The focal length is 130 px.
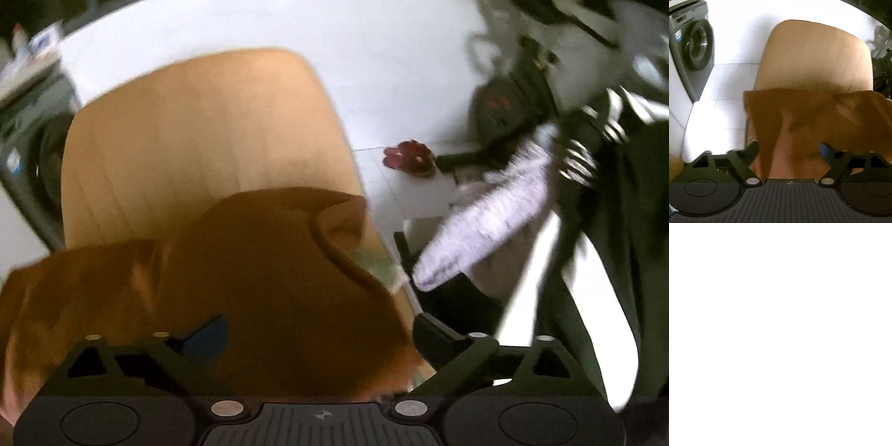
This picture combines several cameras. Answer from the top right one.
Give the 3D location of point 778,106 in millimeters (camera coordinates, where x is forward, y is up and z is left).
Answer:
(248, 9, 3)

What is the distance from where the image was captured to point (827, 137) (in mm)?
241

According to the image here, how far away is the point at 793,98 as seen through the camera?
0.903 feet

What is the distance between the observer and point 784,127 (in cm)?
22.6

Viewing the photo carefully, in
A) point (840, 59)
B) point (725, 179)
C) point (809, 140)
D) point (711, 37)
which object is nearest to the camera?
point (725, 179)

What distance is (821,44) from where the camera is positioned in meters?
0.341

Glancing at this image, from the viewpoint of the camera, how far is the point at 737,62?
52.85 inches

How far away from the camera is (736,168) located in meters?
0.072

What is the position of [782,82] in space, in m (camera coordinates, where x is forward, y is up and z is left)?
(0.368, 0.085, -0.005)

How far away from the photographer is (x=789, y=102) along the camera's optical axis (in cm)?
26.2

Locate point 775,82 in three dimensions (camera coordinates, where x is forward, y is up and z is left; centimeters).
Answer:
(36.3, 8.2, 1.6)

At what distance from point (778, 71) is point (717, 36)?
1.127 metres

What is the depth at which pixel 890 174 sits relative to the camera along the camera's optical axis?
0.047 meters

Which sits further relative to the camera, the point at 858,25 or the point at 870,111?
the point at 858,25

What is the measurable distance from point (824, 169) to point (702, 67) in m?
1.165

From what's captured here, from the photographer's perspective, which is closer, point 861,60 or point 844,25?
point 861,60

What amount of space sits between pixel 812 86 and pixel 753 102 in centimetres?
22.6

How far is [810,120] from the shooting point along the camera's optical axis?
0.841 ft

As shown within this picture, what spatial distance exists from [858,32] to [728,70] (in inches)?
61.08

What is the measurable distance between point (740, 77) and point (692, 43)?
602 mm

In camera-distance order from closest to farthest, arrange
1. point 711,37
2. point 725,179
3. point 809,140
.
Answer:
point 725,179 < point 809,140 < point 711,37

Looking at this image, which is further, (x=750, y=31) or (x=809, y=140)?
(x=750, y=31)

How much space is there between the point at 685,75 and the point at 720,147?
607 millimetres
